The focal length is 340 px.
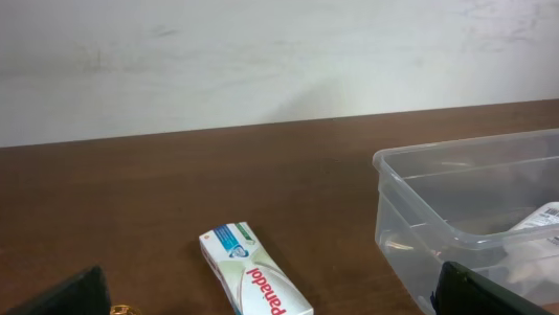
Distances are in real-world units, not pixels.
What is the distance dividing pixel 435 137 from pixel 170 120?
466 millimetres

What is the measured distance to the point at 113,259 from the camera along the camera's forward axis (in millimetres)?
343

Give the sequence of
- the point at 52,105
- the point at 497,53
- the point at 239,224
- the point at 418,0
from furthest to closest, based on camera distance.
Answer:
the point at 497,53, the point at 418,0, the point at 52,105, the point at 239,224

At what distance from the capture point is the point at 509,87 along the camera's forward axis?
2.361 feet

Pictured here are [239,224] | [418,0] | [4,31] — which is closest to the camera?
[239,224]

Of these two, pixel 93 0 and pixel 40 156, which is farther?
pixel 40 156

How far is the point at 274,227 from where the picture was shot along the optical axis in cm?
38.5

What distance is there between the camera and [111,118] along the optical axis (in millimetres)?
586

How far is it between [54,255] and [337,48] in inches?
20.45

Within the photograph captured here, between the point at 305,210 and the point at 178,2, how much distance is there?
376 mm

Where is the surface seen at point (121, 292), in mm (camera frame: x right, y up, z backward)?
(-144, -124, -306)

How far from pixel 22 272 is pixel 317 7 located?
54.0 cm

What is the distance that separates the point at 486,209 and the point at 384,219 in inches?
5.74

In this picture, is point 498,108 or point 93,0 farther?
point 498,108

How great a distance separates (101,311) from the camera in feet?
0.297

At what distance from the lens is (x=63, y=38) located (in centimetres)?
51.5

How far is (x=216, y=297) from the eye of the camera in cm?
30.0

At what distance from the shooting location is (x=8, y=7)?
0.485m

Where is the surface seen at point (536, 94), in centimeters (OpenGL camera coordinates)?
(56.0, 13.7, -74.2)

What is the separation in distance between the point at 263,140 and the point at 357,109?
0.698ft

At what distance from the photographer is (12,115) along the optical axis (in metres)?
0.551

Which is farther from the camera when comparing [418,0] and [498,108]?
[498,108]

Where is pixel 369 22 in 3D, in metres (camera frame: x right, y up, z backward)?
(0.156, 0.236, -0.598)
